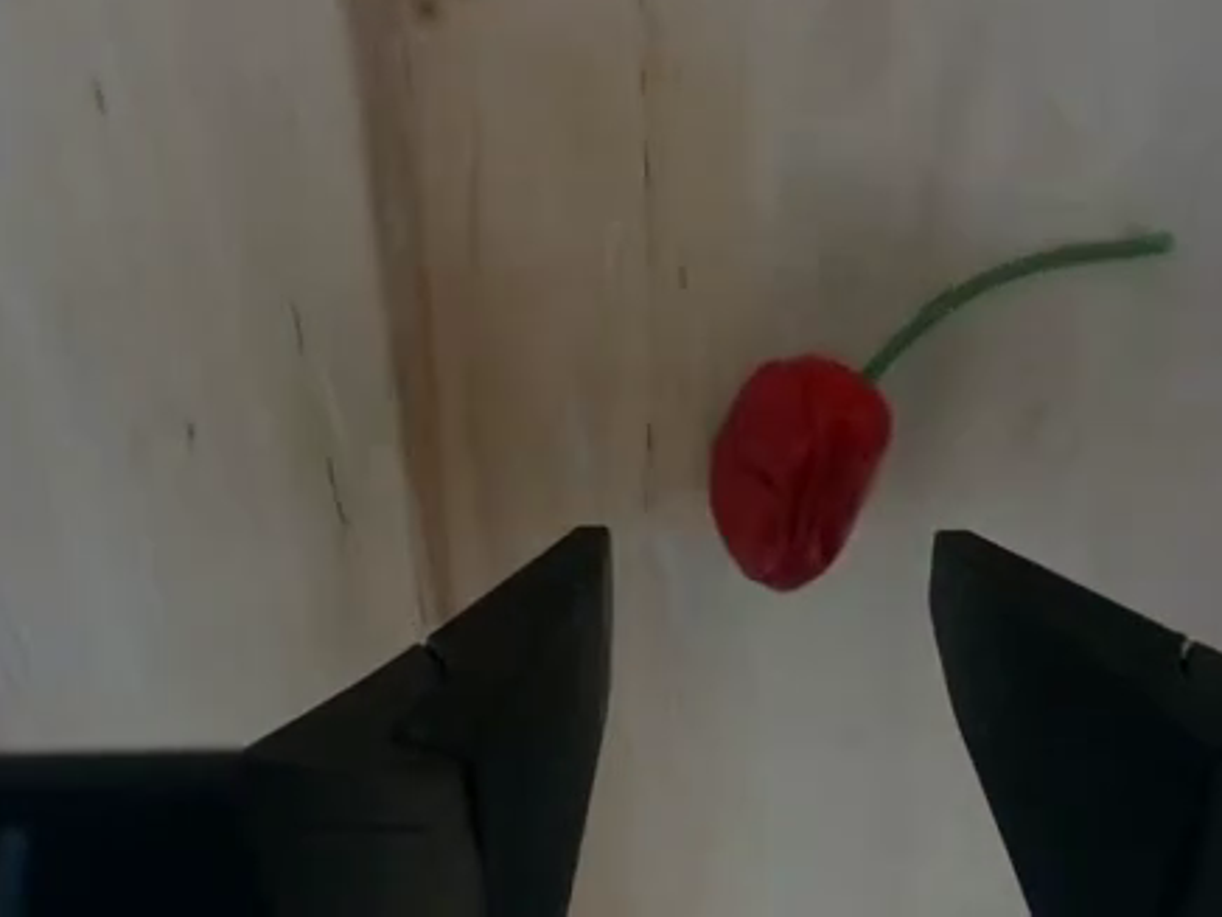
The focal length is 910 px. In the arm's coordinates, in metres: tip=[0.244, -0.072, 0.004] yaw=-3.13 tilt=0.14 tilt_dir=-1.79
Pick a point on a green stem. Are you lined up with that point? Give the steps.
Green stem: at (1142, 245)
Going straight down, the gripper lands at: (770, 567)
Error right in the picture ≈ 0.049 m
Error up in the picture ≈ 0.039 m
Picture right, in the arm's axes = (cos(yaw), sin(yaw)) = (cos(-3.13), sin(-3.13)) = (-1.000, -0.012)
Picture up, in the arm's axes = (-sin(yaw), cos(yaw)) = (0.012, -1.000)
Move = error right × picture right + error up × picture up = 0.049 × (-1.000, -0.012) + 0.039 × (0.012, -1.000) = (-0.049, -0.040) m
Target = tip + move = (0.244, -0.072) + (-0.049, -0.040) = (0.195, -0.112) m
Length of the move = √((-0.049)² + (-0.040)²) = 0.063 m
Lined up (within 0.02 m)? 0.063 ≥ 0.02, so no
